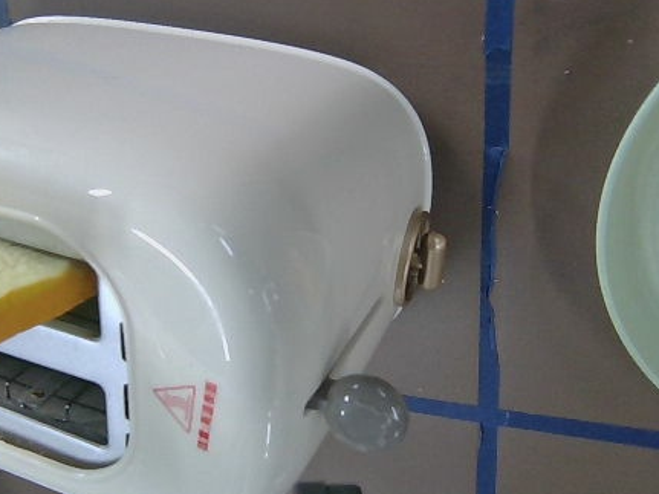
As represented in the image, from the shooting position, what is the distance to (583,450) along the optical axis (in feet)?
1.139

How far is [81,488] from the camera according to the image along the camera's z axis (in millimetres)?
227

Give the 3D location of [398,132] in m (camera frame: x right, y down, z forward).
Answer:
(0.026, -0.044, 0.277)

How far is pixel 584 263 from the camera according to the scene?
0.310m

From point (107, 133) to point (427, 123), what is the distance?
15.2cm

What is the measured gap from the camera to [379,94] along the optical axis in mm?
282

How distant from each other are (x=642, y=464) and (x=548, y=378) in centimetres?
6.0

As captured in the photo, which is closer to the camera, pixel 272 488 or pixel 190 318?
pixel 190 318

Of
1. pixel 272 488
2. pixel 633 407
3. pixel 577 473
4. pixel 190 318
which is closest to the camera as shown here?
pixel 190 318

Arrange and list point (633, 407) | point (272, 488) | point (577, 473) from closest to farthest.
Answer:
point (272, 488)
point (633, 407)
point (577, 473)

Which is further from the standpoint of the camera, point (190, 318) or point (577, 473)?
point (577, 473)

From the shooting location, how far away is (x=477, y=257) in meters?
0.325

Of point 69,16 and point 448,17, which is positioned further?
point 69,16

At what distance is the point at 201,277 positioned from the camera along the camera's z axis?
0.581 feet

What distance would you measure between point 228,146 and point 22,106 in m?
0.069

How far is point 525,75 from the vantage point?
0.287m

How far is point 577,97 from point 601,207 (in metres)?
0.045

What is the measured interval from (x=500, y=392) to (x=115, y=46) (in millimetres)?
238

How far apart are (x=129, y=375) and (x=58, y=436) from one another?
0.053 m

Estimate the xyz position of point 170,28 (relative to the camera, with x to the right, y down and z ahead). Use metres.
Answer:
(-0.073, -0.100, 0.321)

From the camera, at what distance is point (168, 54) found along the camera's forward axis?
0.283 m

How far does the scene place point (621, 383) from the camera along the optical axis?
0.326m

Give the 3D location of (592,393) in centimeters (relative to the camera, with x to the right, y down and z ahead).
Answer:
(12.1, 6.8, 33.3)
